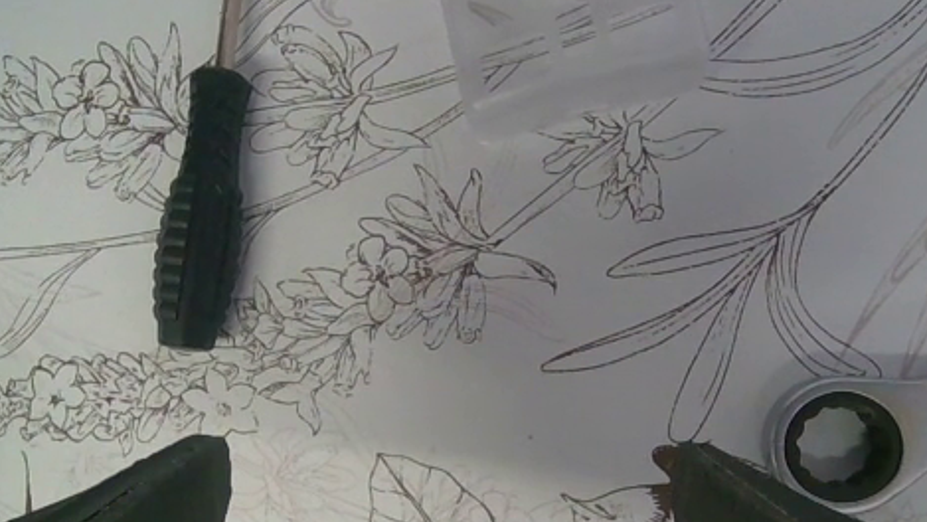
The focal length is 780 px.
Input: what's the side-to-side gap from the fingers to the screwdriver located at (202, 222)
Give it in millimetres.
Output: 61 millimetres to the left, roughly.
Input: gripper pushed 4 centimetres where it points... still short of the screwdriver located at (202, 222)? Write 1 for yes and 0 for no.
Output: 1
